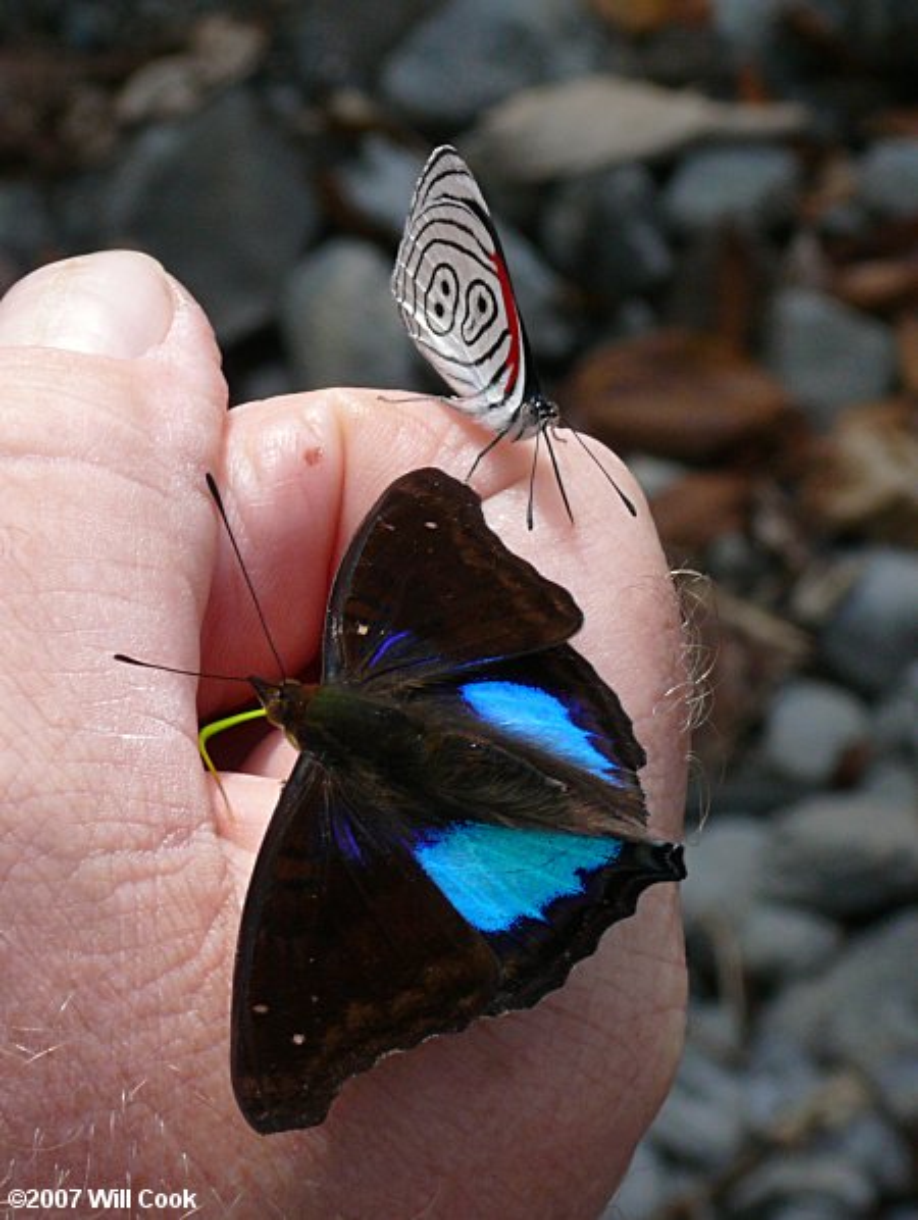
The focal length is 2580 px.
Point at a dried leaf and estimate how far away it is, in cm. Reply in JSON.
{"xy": [610, 125], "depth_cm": 51.5}
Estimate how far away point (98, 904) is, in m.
0.186
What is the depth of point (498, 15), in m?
0.533
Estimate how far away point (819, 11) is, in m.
0.538
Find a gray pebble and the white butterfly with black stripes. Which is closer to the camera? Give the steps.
Gray pebble: pixel (215, 209), depth ≈ 50.3 cm
White butterfly with black stripes: pixel (470, 313), depth ≈ 24.6 cm
Comparison: 24.6 < 50.3
Closer: white butterfly with black stripes
